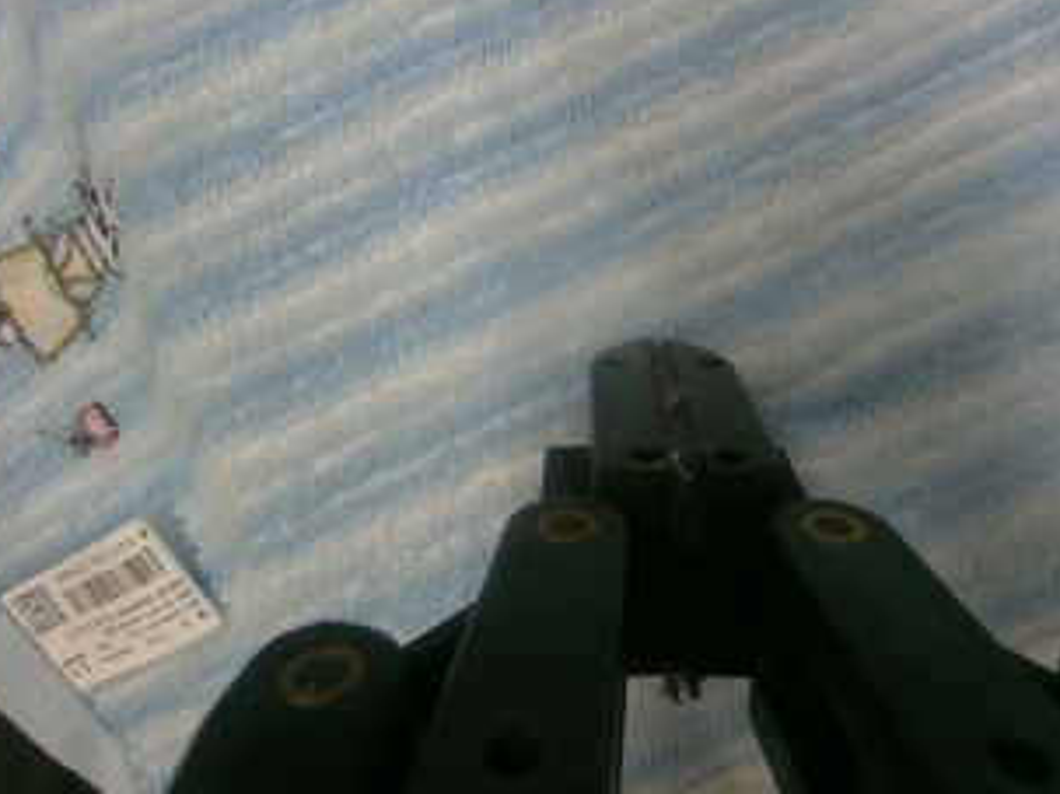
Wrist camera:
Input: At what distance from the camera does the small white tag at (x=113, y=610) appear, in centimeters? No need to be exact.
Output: 15 centimeters
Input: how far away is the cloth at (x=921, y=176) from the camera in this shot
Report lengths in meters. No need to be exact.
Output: 0.13 meters
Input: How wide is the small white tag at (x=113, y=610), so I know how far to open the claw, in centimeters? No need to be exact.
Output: 3 centimeters
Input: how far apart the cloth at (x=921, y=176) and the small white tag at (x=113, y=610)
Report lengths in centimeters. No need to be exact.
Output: 17 centimeters
